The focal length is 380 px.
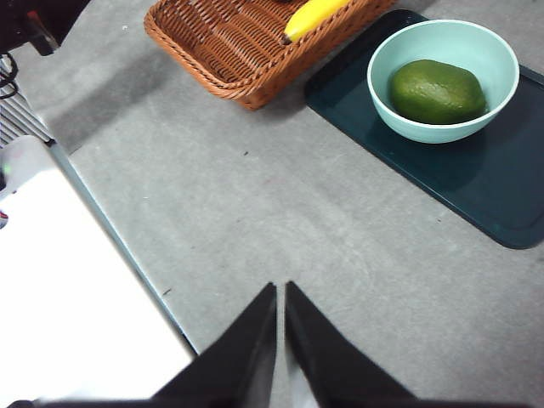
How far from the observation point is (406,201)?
344 millimetres

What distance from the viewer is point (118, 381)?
0.32m

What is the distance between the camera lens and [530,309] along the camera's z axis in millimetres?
286

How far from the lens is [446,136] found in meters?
0.32

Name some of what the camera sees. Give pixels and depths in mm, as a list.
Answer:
- dark green avocado (438,90): 327 mm
- teal bowl (442,129): 307 mm
- dark tray (501,195): 324 mm

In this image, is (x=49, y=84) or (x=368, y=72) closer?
(x=368, y=72)

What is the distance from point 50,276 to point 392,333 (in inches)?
12.94

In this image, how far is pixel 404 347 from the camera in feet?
0.96

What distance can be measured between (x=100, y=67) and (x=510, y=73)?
1.559 feet

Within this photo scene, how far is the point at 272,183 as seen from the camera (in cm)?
38.0

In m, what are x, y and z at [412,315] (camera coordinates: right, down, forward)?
(0.105, 0.088, 0.301)

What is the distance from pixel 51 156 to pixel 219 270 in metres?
0.27

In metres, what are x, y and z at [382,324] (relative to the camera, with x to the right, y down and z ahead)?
(0.082, 0.096, 0.303)

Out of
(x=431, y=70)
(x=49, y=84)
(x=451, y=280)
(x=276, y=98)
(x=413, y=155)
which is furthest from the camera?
(x=49, y=84)

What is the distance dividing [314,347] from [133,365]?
29.9 centimetres

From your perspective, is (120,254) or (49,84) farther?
(49,84)

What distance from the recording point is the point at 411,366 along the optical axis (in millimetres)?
286

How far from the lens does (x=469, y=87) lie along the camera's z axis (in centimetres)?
32.4
